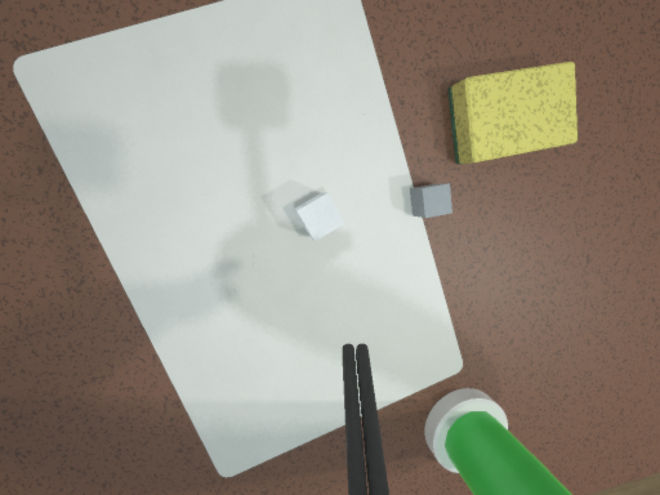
The distance from the cube at [431, 200] to the sponge at [513, 112] is 108 mm.
The block at [319, 215] is at a depth of 285 mm.
The actual distance between the block at [319, 215] and the spot at [259, 451] is close to 247 mm.
The depth of the spot at [179, 415] is 323 mm.
The range from the camera to the cube at [431, 200] is 306 mm.
The sponge at [513, 112] sits 306 mm from the camera.
The spot at [259, 451] sits 343 mm from the camera.
